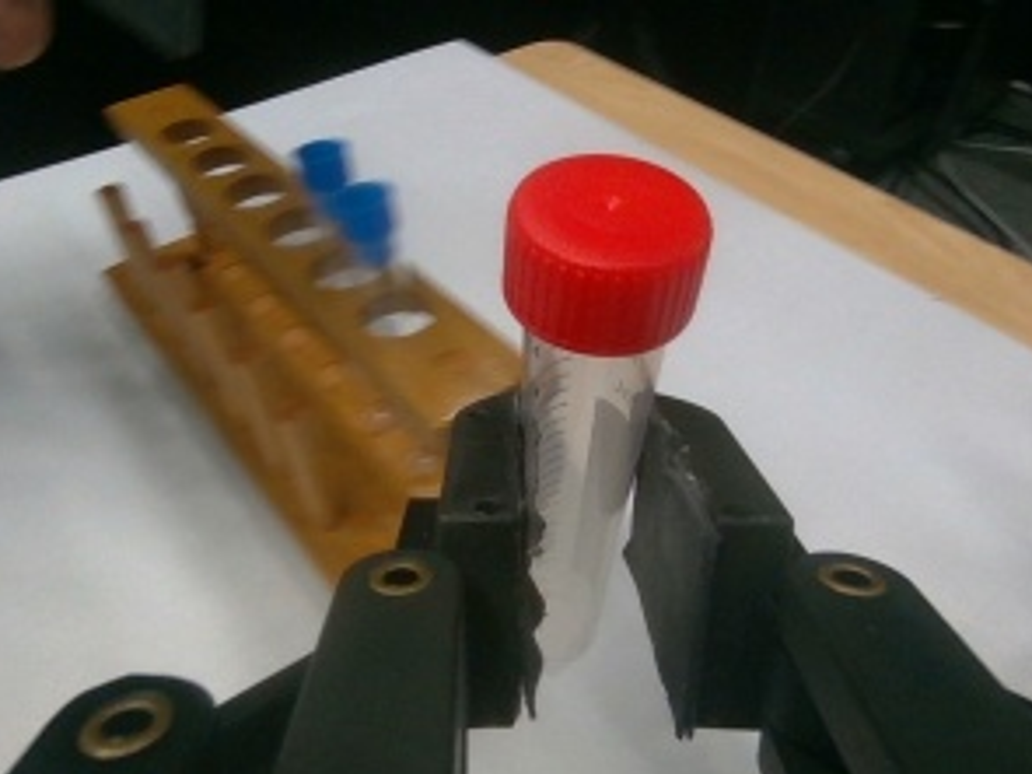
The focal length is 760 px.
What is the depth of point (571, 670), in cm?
24.0
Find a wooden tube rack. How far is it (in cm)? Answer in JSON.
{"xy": [365, 358], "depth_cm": 21.4}
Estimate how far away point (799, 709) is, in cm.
7.0
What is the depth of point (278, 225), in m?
0.263
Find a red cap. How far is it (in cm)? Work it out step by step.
Location: (606, 218)
Endpoints: (606, 155), (606, 355)
Size in pixels = 355 - 155 = 200 px
True size ≈ 1.8 cm
Distance = focal length · true size / size in pixels = 760 · 1.8 / 200 = 6.8 cm
